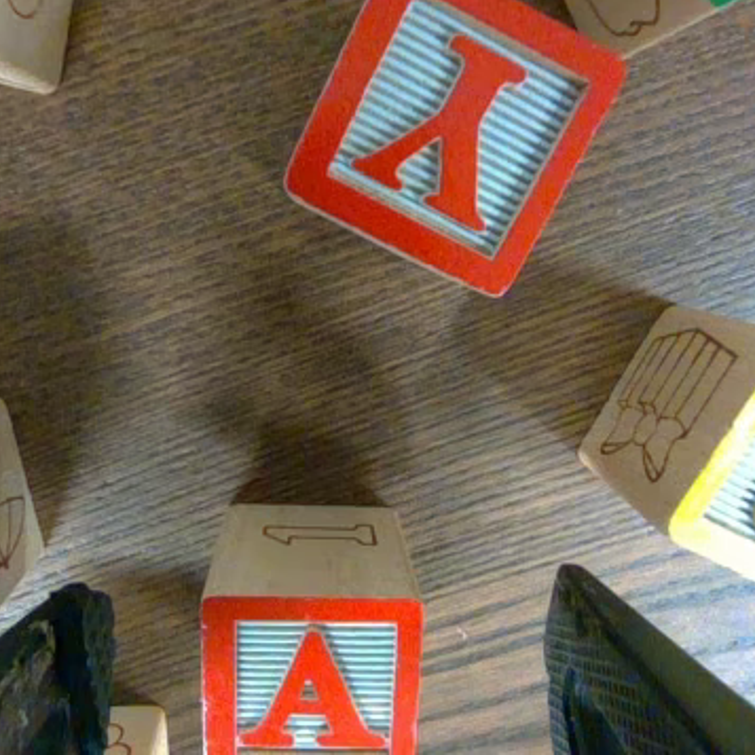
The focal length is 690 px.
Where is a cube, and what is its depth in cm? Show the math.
Location: (311, 603)
Endpoints: (201, 630), (421, 630)
Size in pixels = 421 − 201 = 220 px
Real size ≈ 3.0 cm
Distance = focal length × real size ÷ size in pixels = 690 × 3.0 ÷ 220 = 9.4 cm
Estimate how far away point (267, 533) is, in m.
0.110
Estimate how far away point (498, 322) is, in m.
0.114
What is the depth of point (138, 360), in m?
0.117
